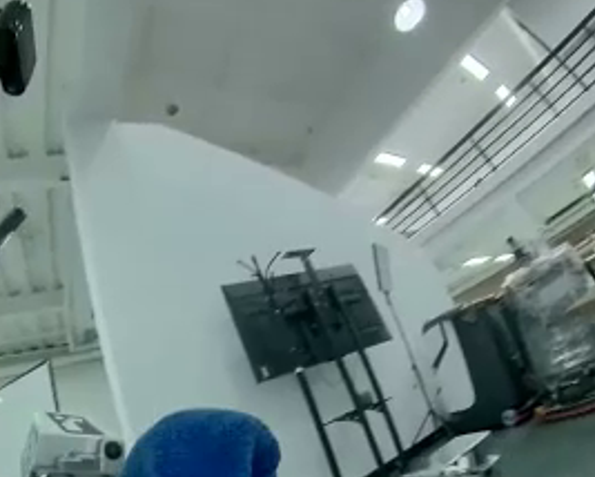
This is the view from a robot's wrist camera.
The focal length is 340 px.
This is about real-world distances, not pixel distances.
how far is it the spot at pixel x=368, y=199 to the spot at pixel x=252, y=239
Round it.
19 ft

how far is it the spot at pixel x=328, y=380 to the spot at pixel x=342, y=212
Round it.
6 ft

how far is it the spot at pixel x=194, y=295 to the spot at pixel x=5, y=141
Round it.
5 ft

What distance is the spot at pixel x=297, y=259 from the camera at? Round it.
9 ft

